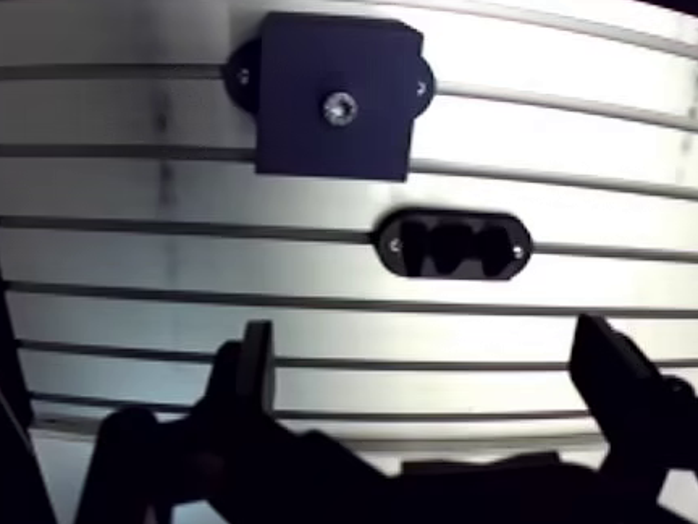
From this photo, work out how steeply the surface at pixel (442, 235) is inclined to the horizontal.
32°
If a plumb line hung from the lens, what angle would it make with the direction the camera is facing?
28°
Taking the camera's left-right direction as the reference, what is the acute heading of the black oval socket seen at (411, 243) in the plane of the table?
1°
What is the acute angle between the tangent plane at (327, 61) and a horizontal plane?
1°
